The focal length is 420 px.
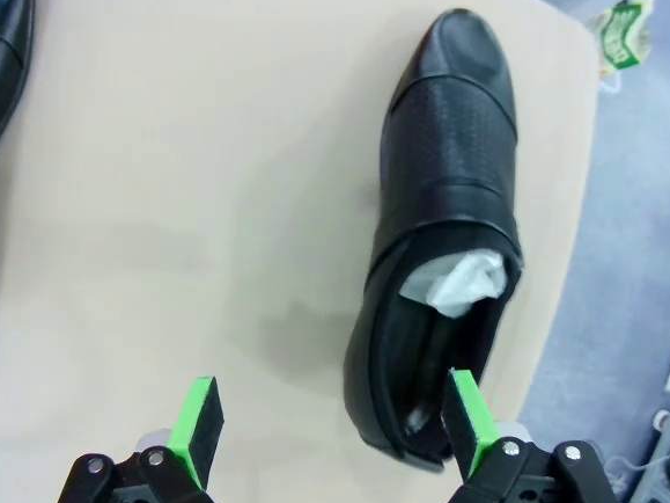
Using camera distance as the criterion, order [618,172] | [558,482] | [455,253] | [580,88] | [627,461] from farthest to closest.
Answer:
[627,461] > [618,172] > [580,88] > [455,253] > [558,482]

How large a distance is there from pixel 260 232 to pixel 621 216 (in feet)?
4.705

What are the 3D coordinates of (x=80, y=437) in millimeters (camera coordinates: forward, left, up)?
(262, 197, -143)

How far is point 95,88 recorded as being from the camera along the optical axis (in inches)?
9.59

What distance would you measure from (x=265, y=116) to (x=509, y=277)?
0.572 ft

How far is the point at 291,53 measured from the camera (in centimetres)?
25.5

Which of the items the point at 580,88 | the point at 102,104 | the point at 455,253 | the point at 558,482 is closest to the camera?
the point at 558,482

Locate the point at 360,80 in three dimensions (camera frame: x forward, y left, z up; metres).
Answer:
(0.260, -0.017, 0.112)

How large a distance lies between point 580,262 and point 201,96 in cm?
132.9

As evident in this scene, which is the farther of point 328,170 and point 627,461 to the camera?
point 627,461

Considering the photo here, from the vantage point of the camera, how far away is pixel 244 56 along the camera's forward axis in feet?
0.827

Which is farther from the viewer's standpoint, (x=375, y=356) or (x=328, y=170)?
(x=328, y=170)

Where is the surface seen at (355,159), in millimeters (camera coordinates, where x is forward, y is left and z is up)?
(264, -13, 59)

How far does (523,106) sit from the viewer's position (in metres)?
0.271

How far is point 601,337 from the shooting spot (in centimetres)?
125.9

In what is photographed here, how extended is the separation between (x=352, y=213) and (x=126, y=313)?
6.50 inches

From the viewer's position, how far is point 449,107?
21.6 centimetres

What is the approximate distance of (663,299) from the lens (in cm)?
128.7

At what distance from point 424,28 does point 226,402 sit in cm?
29.2

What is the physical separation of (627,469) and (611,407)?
0.418 meters

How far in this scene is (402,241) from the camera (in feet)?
0.616

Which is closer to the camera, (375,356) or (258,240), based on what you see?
(375,356)

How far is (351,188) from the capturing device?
0.265 meters
